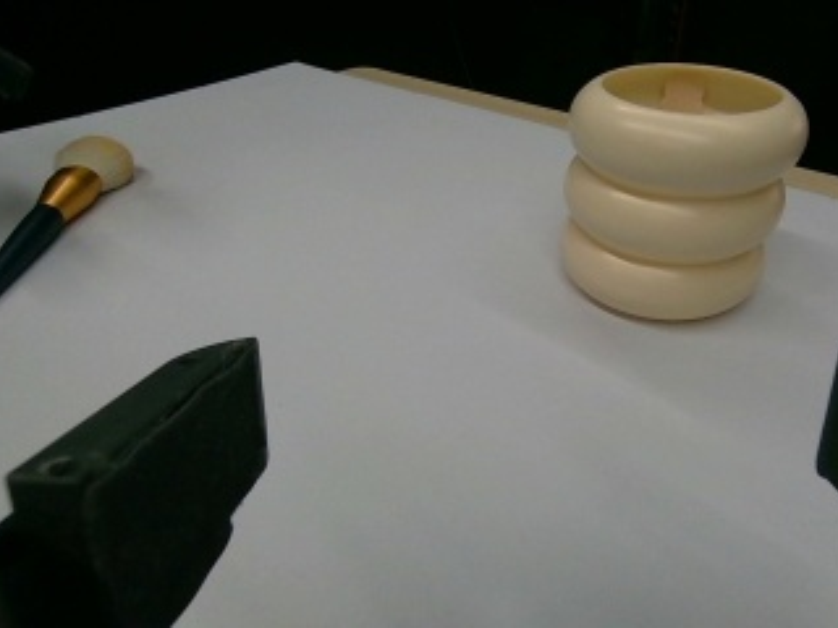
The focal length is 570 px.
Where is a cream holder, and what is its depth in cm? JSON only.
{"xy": [687, 132], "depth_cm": 22.3}
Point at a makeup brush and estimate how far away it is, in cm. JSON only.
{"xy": [92, 163], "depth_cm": 38.7}
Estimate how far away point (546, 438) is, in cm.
22.1
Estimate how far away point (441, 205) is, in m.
0.379
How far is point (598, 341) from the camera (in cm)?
26.5
